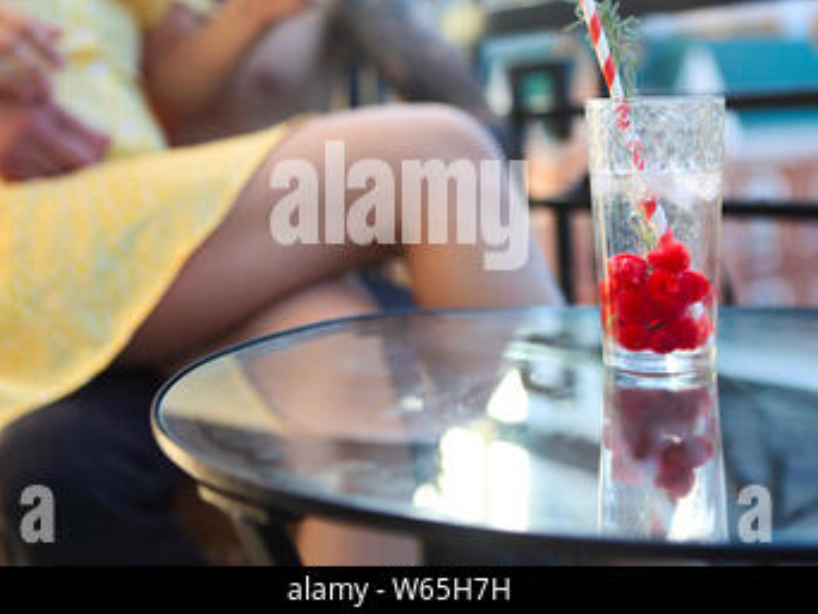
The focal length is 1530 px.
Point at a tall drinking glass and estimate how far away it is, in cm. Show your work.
Position in the image: (658, 228)
Edge pixels: (656, 99), (658, 371)
Apparent size = √((658 − 656)² + (371 − 99)²) = 272 px
Actual size ≈ 14.5 cm
Depth = focal length × actual size / apparent size = 1530 × 14.5 / 272 = 81.6 cm
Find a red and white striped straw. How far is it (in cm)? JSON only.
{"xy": [613, 82], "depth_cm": 82.5}
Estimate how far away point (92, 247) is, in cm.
105.3
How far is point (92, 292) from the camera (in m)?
1.055
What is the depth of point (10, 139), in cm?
111.3
